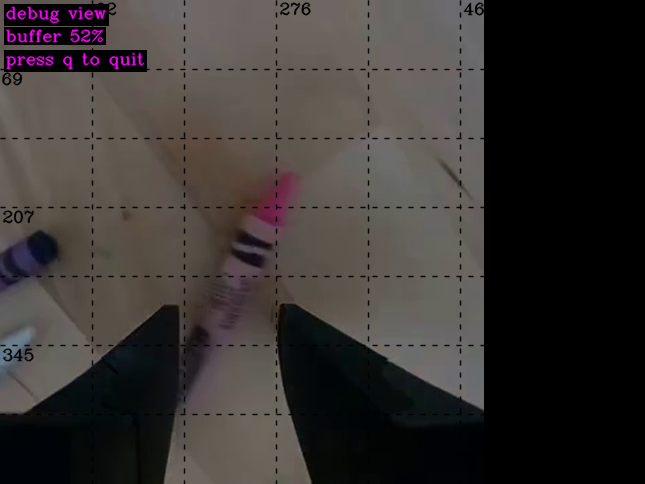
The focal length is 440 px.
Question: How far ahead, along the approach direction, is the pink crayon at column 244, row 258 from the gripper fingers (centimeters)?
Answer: 0.5 centimetres

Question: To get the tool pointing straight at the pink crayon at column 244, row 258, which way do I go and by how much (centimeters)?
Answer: Right 0.3 centimetres and up 1.4 centimetres

